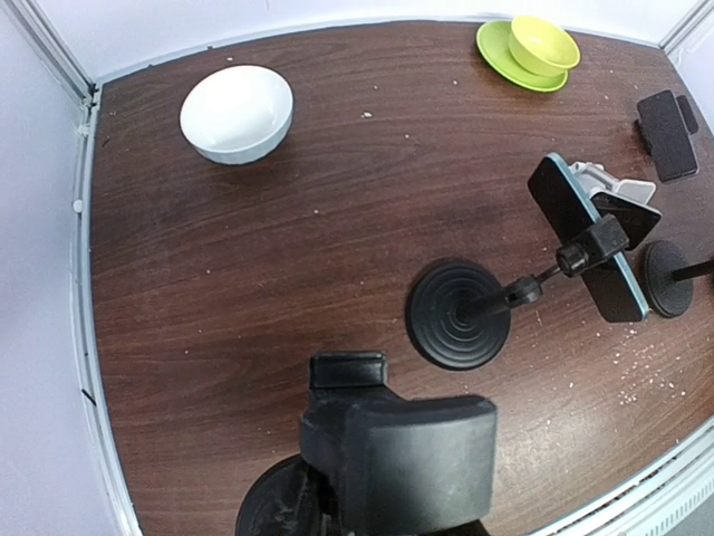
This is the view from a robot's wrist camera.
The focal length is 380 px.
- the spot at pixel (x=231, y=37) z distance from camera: 45.0 cm
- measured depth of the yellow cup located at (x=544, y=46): 46.5 cm
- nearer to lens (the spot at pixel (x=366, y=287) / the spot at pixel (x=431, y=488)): the spot at pixel (x=431, y=488)
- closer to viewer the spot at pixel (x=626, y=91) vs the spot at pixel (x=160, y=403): the spot at pixel (x=160, y=403)
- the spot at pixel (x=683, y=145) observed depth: 39.9 cm
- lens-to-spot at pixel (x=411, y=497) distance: 5.5 cm
